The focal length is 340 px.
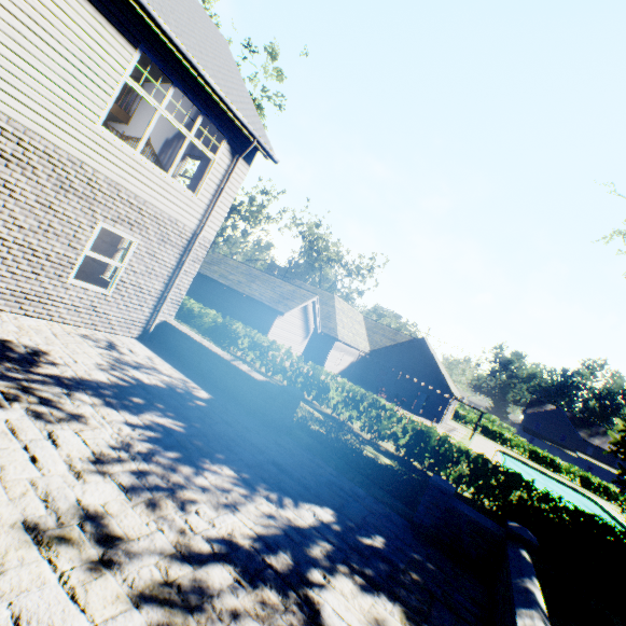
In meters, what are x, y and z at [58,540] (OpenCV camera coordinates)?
(-2.11, 1.89, 2.96)

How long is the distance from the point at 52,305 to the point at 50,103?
414cm

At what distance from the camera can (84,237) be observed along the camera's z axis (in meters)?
8.02

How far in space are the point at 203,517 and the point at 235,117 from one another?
952 cm

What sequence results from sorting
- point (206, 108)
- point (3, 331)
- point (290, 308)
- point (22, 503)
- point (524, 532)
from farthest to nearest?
point (290, 308) > point (206, 108) > point (3, 331) > point (524, 532) > point (22, 503)

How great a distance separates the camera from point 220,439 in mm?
6214

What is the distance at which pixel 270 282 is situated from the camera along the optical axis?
26739 millimetres

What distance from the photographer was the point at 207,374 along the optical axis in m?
9.27

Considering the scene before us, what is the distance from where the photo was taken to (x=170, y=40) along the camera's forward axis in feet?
24.7

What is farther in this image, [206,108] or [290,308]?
[290,308]

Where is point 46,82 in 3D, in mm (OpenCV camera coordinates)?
(-4965, -4312, 6563)

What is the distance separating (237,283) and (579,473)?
1941 inches

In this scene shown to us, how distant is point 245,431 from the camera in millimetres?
7074

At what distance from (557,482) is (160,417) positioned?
47706 millimetres

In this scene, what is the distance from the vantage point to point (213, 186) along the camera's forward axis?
10.2 meters

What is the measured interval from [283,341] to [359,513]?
1958cm

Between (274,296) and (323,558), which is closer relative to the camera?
(323,558)

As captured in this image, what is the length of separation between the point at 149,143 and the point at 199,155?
3.05 metres

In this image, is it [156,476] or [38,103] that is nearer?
[156,476]

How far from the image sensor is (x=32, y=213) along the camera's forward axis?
714cm

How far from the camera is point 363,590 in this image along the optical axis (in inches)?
159

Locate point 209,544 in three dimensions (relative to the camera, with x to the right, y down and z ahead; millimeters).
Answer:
(-1076, 2418, 3668)

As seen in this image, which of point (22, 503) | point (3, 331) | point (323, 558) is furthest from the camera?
point (3, 331)
